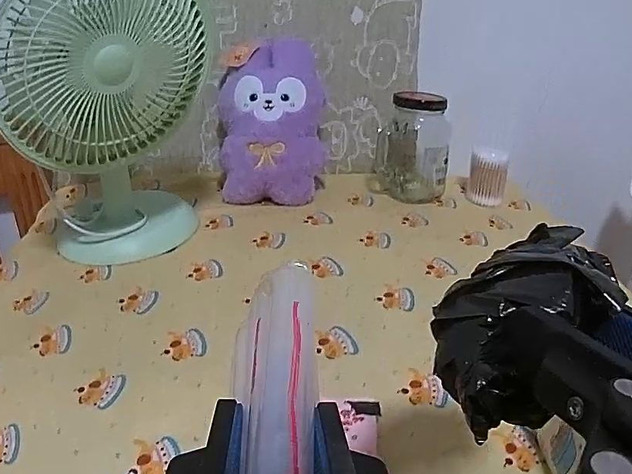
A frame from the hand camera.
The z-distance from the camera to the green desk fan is 34 cm.
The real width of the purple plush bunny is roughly 12 cm.
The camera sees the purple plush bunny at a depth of 56 cm.
